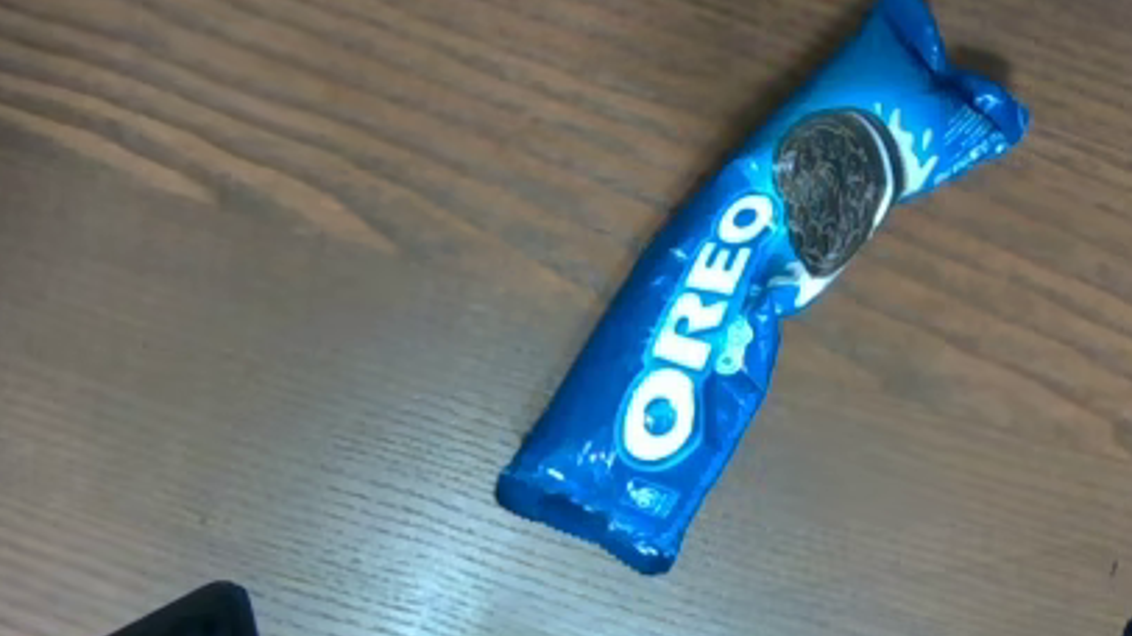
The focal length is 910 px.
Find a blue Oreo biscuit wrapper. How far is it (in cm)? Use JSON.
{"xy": [896, 121], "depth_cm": 26.1}
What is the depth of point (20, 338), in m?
0.292
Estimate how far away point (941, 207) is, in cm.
29.4
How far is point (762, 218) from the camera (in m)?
0.265
